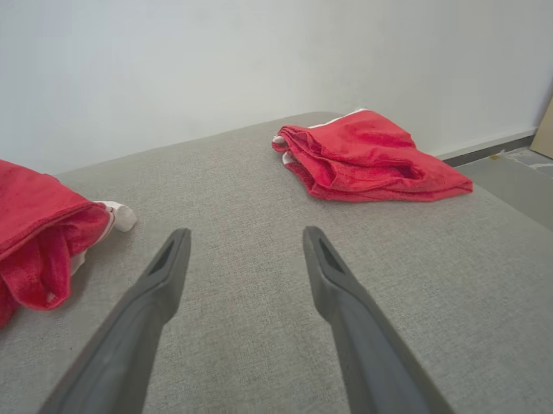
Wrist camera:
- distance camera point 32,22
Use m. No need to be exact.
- roughly 0.44 m
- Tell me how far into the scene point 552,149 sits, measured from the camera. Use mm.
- roughly 878 mm
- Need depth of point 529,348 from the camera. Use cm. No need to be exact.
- roughly 16 cm
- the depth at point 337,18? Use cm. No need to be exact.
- roughly 59 cm
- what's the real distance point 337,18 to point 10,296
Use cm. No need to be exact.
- roughly 68 cm
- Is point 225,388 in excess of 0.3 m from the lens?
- nope
